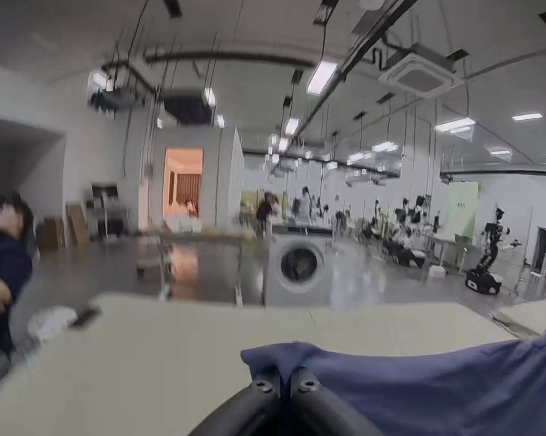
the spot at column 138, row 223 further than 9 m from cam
No.
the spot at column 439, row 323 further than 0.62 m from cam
Yes.
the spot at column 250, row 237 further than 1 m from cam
Yes.
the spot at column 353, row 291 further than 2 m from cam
Yes.
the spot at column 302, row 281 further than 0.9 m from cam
Yes.
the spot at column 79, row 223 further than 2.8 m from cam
Yes.
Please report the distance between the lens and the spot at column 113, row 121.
5.47 m.
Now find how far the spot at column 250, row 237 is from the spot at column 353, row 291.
1.76 m.
